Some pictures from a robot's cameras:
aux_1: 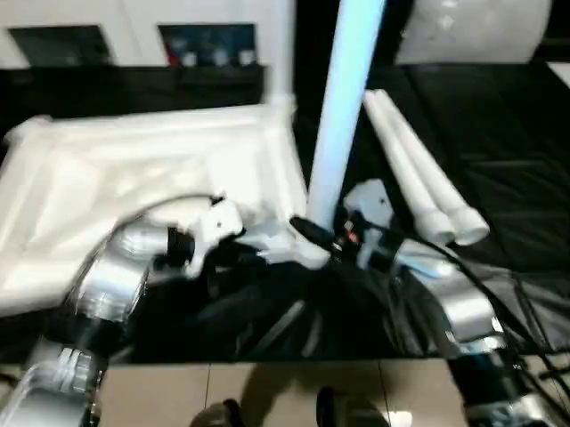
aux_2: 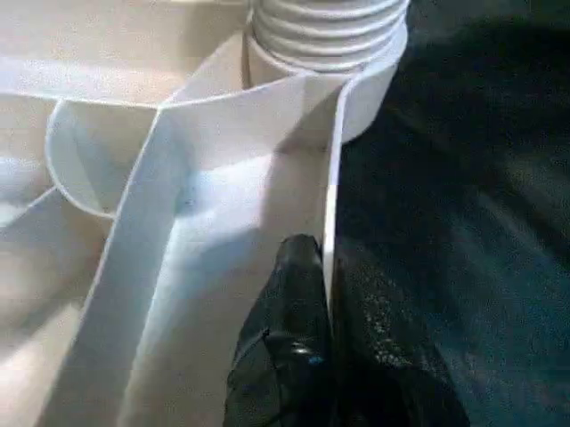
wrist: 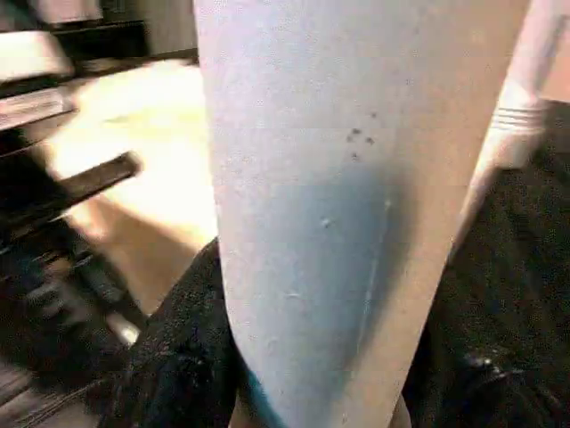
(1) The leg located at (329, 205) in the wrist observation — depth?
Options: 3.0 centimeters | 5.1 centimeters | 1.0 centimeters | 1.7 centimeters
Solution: 5.1 centimeters
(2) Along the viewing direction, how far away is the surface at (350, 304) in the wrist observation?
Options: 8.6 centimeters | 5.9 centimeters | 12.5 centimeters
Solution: 5.9 centimeters
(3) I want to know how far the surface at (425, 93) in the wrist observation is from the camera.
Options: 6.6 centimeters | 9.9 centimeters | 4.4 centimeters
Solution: 4.4 centimeters
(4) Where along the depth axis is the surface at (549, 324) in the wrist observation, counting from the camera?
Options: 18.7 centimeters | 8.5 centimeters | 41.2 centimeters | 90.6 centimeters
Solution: 18.7 centimeters
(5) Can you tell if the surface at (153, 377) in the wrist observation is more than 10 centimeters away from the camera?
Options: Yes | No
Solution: No
